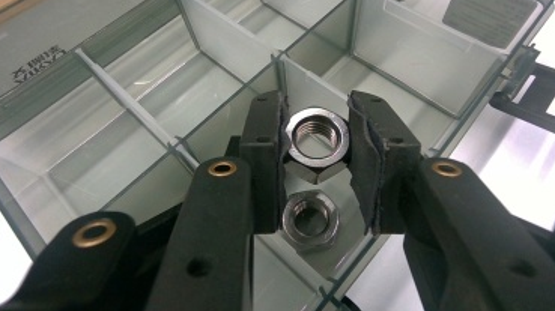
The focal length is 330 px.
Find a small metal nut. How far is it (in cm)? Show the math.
Position in the image: (312, 212)
Opposite edges: (311, 191), (311, 250)
Size in the image = 250 - 191 = 59 px
Physical size ≈ 2.1 cm
Depth = focal length × physical size / size in the image = 330 × 2.1 / 59 = 11.7 cm
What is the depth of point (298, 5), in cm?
17.2
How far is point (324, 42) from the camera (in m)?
0.14
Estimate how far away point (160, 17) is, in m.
0.15
